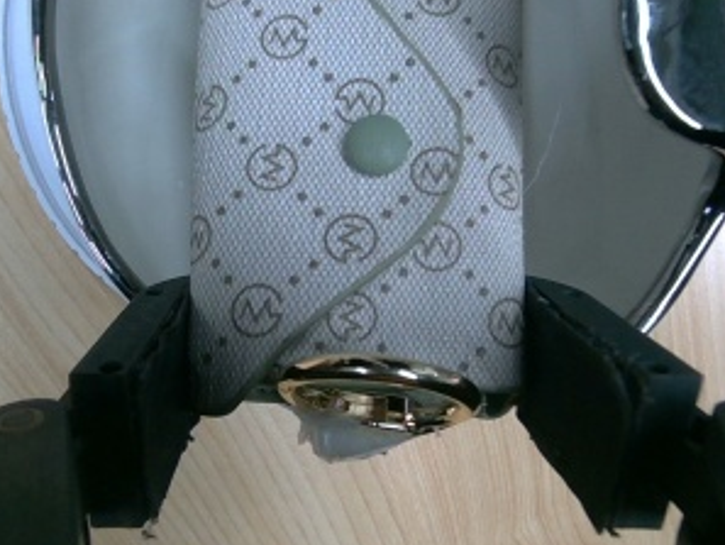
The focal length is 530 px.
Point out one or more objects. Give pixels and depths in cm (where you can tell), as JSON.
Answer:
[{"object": "gold ring", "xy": [377, 392]}, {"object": "patterned case", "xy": [357, 169], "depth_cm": 8.3}]

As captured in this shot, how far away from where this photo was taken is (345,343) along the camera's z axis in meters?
0.082

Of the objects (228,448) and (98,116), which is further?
(228,448)

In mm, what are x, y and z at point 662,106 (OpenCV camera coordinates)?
(41, -23, 77)

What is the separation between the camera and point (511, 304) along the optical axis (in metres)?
0.087

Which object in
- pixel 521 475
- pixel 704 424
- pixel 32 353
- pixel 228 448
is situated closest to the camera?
pixel 704 424

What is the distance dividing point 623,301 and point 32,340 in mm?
164

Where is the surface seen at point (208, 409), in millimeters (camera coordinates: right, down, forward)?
(-25, 22, 84)

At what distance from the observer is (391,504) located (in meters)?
0.231

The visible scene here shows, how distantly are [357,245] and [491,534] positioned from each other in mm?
227

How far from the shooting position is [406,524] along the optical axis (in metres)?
0.237

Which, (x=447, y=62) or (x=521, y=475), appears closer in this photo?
(x=447, y=62)

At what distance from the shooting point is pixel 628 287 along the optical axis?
101 millimetres

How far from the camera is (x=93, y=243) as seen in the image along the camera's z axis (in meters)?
0.096

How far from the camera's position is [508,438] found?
0.807 ft

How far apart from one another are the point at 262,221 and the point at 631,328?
0.184 ft

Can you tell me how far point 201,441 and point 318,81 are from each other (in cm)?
15.0

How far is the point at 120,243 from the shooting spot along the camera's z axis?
91mm
